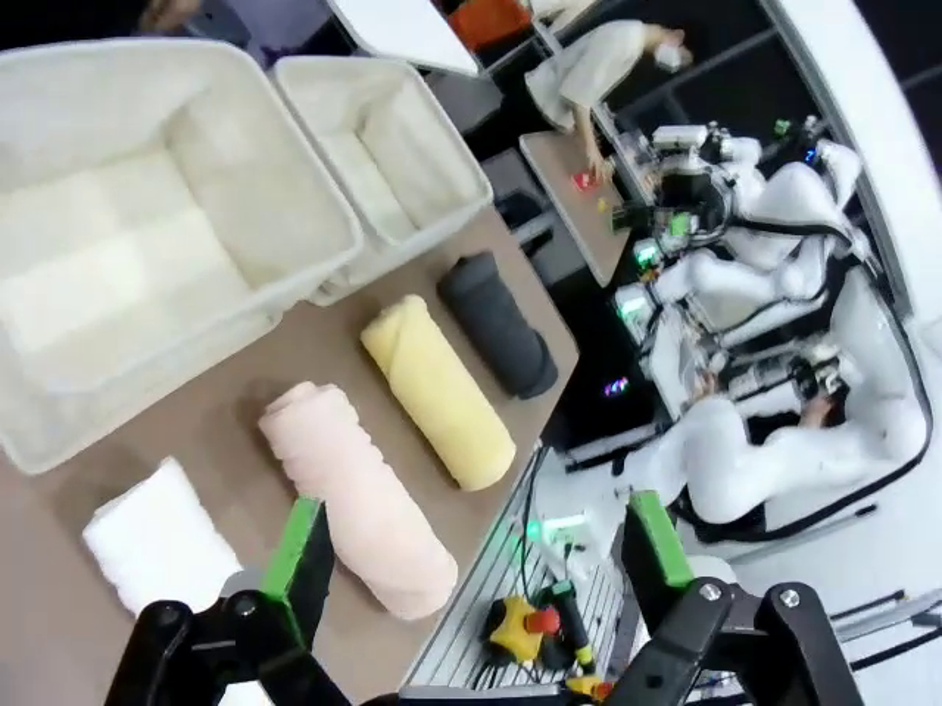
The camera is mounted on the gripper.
Operator: Does the white towel at (155, 543) appear somewhere other than right of the photo's centre?
Robot: yes
Operator: To slide the white towel at (155, 543) toward the centre of the photo, which side of it should I push, left or right?
Robot: left
